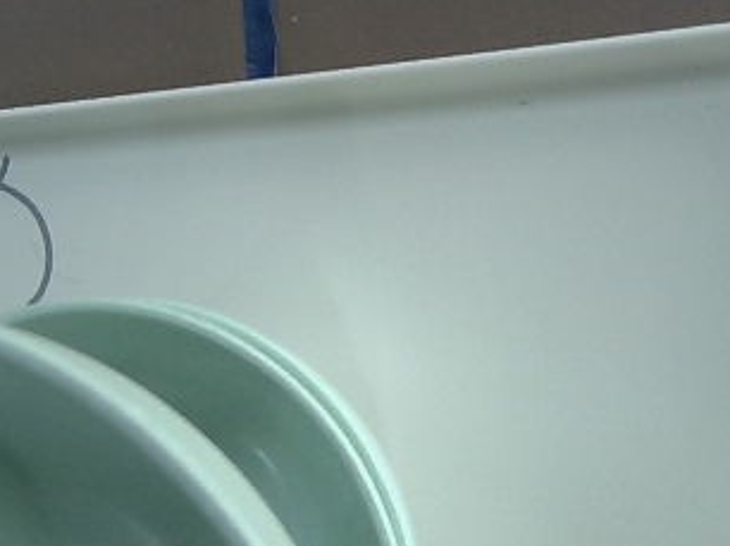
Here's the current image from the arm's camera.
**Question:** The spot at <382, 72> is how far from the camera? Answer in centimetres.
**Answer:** roughly 29.6 cm

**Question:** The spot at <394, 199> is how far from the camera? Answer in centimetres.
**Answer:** roughly 30.0 cm

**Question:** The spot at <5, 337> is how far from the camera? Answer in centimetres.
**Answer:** roughly 18.0 cm

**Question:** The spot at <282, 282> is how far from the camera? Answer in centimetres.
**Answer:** roughly 30.7 cm

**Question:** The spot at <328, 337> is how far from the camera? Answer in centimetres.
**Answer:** roughly 30.3 cm

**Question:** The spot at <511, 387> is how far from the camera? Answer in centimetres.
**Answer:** roughly 29.2 cm

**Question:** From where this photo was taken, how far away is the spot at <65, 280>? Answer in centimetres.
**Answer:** roughly 32.3 cm

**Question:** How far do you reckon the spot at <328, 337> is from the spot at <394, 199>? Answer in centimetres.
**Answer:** roughly 4.2 cm

